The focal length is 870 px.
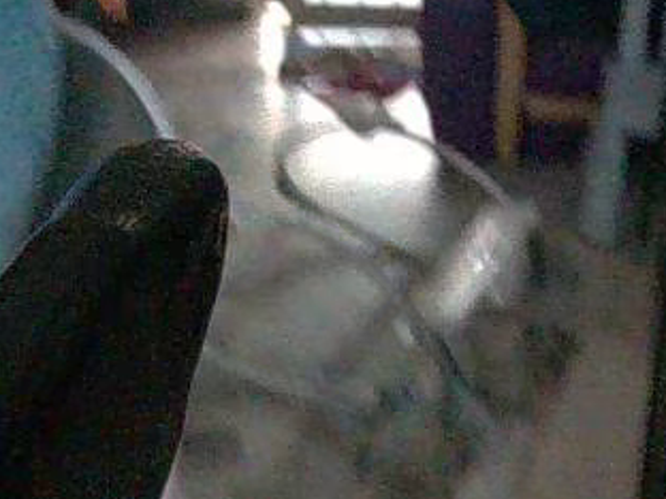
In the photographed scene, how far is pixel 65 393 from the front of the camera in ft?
0.225

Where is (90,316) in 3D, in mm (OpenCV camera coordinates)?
(-19, 5, 73)

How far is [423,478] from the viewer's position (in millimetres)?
1110

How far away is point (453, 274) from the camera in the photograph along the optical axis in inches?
46.88

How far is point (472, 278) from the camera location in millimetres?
1164

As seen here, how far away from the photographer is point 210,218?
0.323 ft

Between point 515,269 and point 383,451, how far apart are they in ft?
0.992

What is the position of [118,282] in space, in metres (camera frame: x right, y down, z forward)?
(-0.018, 0.003, 0.076)

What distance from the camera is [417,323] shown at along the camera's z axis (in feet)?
3.602

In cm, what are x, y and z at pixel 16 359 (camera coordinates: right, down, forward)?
(-2.3, 0.8, 6.8)

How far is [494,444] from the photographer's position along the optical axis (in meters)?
1.148

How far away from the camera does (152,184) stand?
0.090 metres

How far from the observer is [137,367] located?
0.267ft
